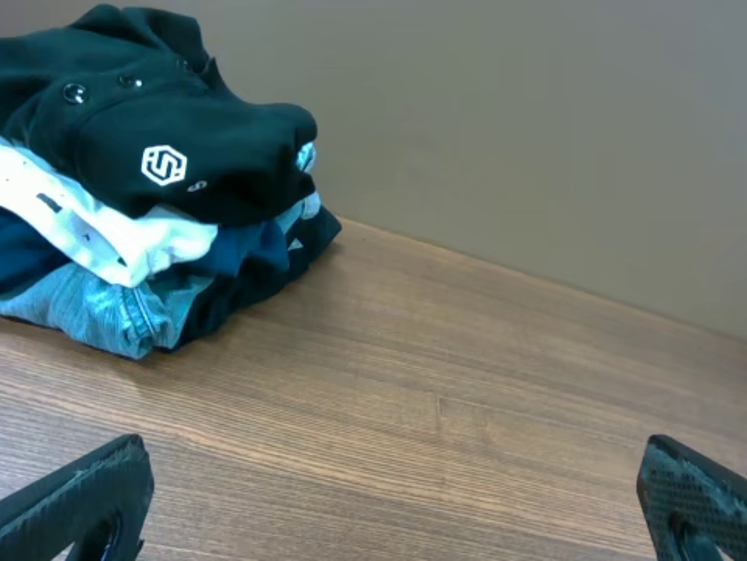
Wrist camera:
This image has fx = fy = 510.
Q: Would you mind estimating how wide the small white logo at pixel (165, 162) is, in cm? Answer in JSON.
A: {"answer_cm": 2.2}
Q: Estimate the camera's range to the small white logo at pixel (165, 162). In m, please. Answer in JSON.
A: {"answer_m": 0.270}
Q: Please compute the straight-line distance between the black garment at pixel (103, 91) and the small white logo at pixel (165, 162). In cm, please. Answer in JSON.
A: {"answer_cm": 5.6}
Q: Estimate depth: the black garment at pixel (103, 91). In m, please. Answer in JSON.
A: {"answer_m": 0.277}
